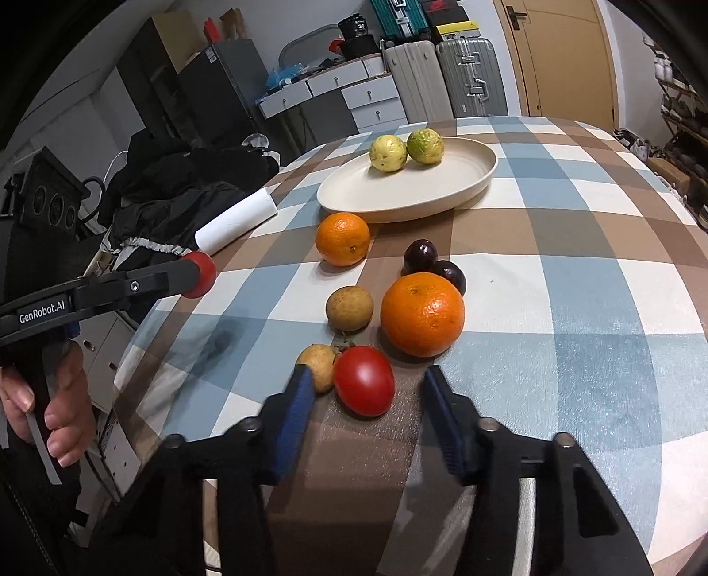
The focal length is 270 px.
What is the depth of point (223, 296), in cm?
25.8
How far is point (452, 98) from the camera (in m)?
1.222
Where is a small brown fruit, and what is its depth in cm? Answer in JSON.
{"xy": [317, 368], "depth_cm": 13.3}
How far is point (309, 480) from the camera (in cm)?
11.4
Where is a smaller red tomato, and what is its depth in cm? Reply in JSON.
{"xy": [364, 386], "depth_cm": 11.6}
